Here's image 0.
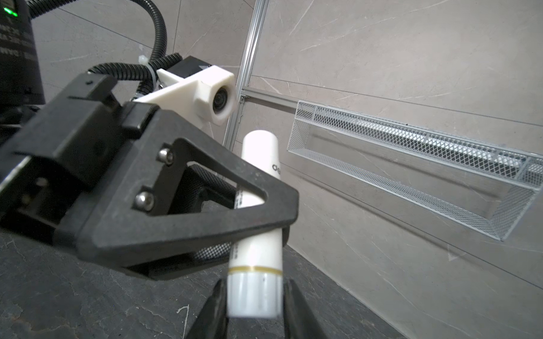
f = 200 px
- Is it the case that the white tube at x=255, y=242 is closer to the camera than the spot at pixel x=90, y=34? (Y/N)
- Y
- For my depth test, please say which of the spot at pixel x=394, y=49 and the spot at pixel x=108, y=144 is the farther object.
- The spot at pixel x=394, y=49
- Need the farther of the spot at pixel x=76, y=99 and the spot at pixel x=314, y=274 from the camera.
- The spot at pixel x=314, y=274
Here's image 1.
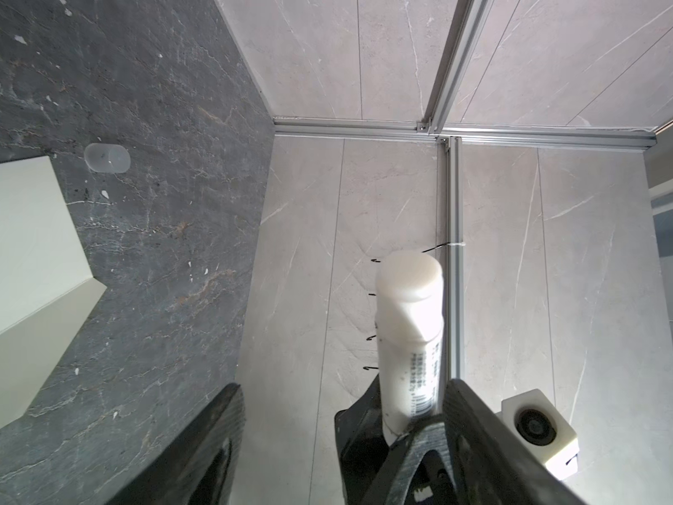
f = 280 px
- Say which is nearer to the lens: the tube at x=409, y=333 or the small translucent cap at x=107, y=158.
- The tube
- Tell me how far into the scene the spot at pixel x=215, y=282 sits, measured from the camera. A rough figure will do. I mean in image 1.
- 509 millimeters
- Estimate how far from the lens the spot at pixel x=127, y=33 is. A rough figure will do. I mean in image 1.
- 295 millimeters
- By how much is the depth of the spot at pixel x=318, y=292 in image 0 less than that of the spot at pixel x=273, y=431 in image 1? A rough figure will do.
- 132 millimeters
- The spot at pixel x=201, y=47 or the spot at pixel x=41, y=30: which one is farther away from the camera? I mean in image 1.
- The spot at pixel x=201, y=47
